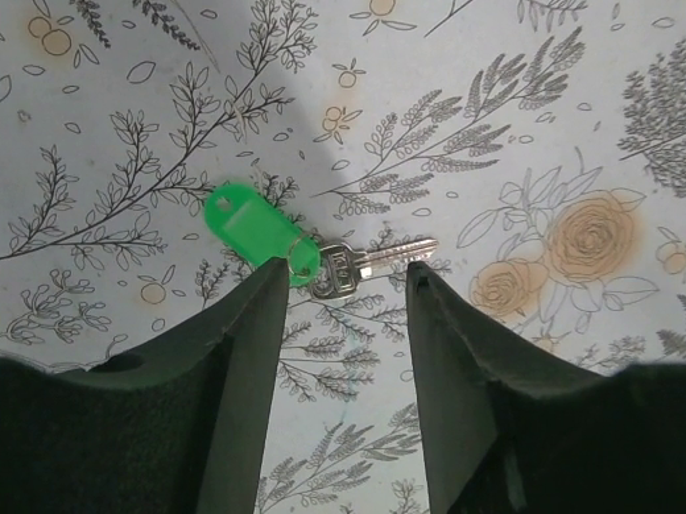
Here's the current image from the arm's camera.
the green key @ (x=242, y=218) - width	21 millimeters
